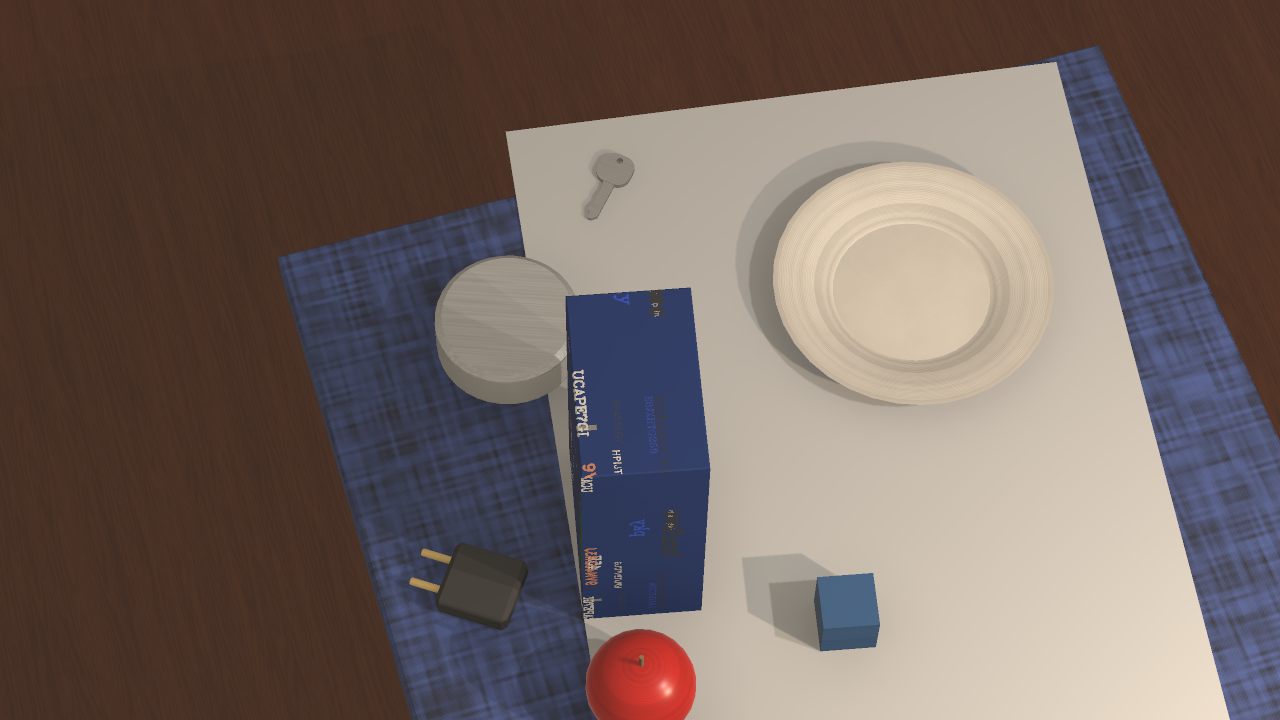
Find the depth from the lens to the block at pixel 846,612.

Somewhere near 5.7 ft.

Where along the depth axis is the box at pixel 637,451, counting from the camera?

The box at pixel 637,451 sits about 5.3 ft away.

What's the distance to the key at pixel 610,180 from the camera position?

About 6.2 ft from the camera.

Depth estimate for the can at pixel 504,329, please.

Looks like 5.9 ft.

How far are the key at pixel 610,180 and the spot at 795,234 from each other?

Looks like 0.4 ft.

